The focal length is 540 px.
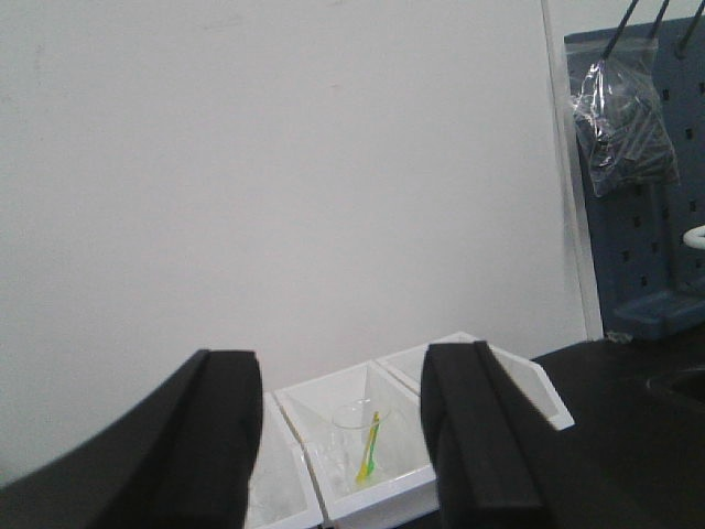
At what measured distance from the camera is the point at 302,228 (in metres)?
0.825

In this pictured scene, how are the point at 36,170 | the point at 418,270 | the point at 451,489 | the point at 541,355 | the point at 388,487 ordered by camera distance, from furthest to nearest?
the point at 541,355 > the point at 418,270 > the point at 36,170 > the point at 388,487 > the point at 451,489

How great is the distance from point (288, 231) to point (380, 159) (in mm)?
188

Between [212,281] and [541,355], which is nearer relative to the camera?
[212,281]

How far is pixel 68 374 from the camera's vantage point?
739 mm

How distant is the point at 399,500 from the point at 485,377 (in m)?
0.565

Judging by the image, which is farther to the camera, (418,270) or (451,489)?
(418,270)

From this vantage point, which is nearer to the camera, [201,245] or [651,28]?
[201,245]

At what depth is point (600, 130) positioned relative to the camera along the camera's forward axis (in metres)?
0.893

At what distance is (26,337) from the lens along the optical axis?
72.1 centimetres

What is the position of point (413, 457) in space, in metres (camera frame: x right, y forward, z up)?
(0.089, 0.635, -0.255)

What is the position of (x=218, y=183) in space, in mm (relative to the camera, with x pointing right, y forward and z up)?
(-172, 781, 82)

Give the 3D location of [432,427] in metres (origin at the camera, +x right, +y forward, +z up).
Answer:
(0.018, 0.102, -0.035)

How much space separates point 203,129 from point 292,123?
0.130 metres

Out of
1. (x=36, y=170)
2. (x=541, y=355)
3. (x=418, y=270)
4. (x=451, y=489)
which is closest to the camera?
(x=451, y=489)

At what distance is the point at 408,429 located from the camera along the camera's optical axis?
0.646 m

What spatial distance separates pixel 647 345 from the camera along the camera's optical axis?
36.69 inches

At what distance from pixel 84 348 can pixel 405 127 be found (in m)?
0.576

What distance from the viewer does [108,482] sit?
0.068 metres

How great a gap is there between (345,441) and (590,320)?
0.554 m

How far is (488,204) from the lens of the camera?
924mm

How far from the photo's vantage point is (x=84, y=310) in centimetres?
74.0

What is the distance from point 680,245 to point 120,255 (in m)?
0.985
